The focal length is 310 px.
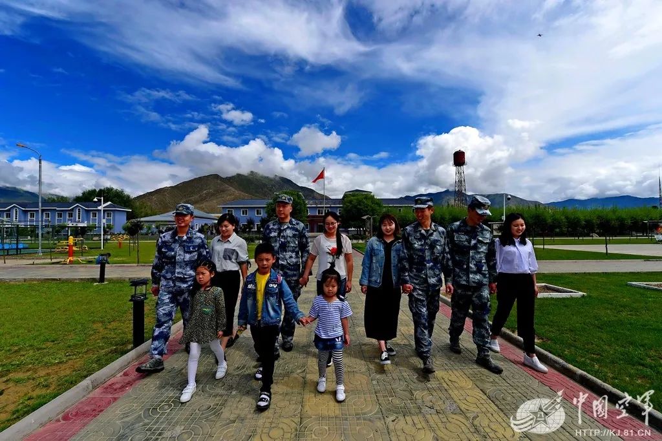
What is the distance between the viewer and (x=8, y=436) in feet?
8.38

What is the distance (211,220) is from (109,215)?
800 inches

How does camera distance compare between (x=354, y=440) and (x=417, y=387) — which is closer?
(x=354, y=440)

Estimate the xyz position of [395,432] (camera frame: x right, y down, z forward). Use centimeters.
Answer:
(56, 182, 262)

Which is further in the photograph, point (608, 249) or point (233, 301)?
point (608, 249)

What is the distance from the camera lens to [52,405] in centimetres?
296

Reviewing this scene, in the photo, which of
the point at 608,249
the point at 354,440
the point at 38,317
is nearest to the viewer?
the point at 354,440

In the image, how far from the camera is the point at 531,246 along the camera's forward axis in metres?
4.07

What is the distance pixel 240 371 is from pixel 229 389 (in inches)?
17.2

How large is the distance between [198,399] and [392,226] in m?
2.89

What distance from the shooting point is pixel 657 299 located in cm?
729

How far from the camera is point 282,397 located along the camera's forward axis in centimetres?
317

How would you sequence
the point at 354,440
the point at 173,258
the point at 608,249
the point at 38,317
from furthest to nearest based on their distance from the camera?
the point at 608,249 → the point at 38,317 → the point at 173,258 → the point at 354,440

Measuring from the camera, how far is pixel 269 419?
2811 mm

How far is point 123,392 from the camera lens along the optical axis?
131 inches

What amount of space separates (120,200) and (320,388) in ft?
300

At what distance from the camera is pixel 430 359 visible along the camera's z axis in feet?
12.3

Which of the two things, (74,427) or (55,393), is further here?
(55,393)

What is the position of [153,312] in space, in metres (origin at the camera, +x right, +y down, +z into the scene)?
(-3.88, 2.01, 6.71)

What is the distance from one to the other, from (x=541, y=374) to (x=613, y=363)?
1.04 meters

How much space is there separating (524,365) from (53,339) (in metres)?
7.09

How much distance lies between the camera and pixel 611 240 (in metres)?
40.1

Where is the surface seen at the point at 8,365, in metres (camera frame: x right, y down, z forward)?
(-4.27, 1.92, 4.06)
